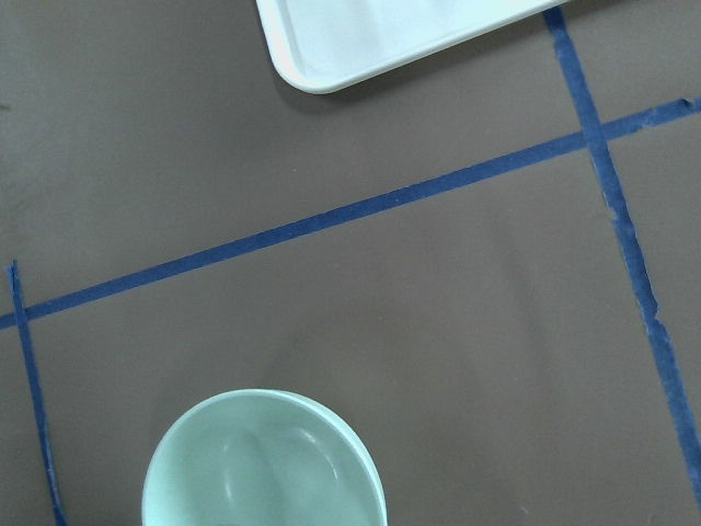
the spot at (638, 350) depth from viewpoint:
0.272 m
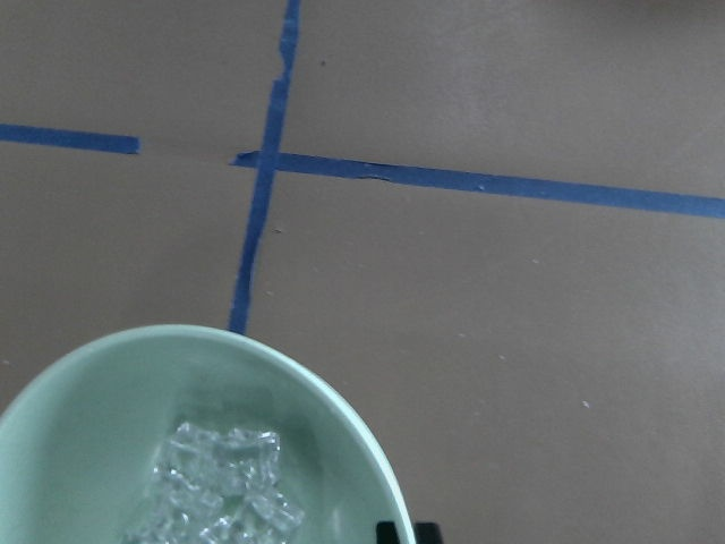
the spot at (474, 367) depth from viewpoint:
0.260 m
